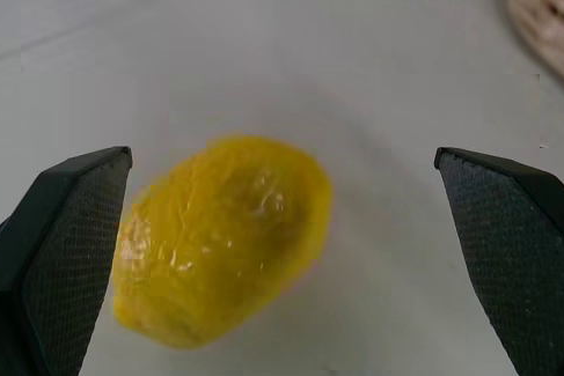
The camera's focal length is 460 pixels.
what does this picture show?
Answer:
a blurry, glossy yellow lemon-like object on a pale surface, seen between two dark gripper fingers.
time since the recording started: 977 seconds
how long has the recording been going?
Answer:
977 seconds
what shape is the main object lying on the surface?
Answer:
roughly oval, a bit lumpy
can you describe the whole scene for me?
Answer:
a shiny yellow thing that looks like a lemon, maybe wrapped in clear plastic, sits on a pale grey-white surface. two dark textured gripper fingers come in from the left and right edges. a bit of something tan is cut off at the top right corner.
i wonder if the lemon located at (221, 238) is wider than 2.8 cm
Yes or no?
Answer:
Yes.
